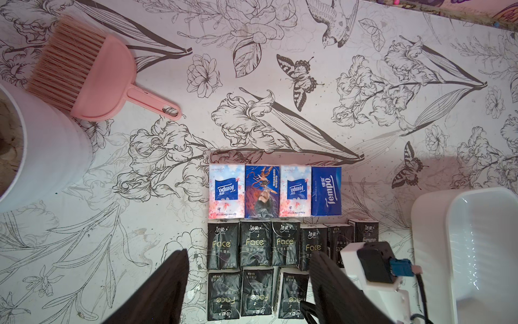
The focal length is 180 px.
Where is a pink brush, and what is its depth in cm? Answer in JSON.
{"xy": [83, 77], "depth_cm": 25.7}
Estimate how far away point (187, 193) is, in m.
0.279
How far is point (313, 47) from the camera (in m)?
0.321
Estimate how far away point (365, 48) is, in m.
0.338
